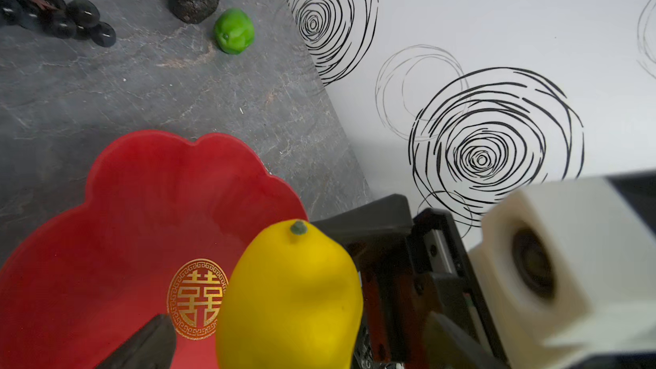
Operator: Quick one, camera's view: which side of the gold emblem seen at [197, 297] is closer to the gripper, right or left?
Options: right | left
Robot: right
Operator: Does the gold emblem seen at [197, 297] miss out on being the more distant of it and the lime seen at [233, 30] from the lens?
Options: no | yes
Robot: yes
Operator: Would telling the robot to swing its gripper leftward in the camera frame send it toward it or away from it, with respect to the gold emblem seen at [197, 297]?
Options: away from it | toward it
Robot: toward it
